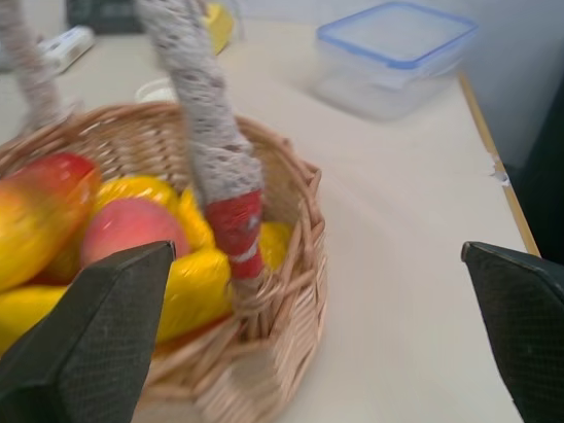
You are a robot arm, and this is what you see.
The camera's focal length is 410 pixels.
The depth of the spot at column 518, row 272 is 76 mm.
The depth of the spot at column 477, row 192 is 393 mm.
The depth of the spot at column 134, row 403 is 77 mm.
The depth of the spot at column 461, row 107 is 513 mm.
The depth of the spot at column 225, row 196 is 122 mm.
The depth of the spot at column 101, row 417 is 64 mm.
